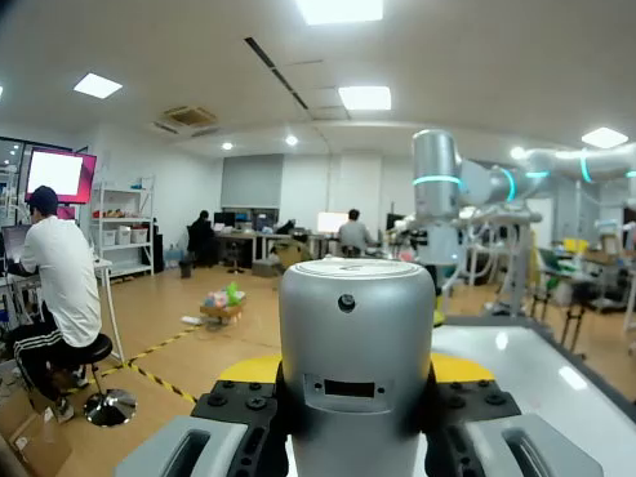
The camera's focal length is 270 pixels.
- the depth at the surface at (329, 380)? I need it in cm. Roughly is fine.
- 7 cm
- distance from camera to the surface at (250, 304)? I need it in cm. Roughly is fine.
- 320 cm
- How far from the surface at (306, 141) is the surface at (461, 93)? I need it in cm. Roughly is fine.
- 288 cm
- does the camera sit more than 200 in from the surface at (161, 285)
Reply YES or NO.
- NO
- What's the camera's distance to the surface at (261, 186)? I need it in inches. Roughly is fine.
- 220 in
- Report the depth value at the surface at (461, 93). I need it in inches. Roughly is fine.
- 100 in
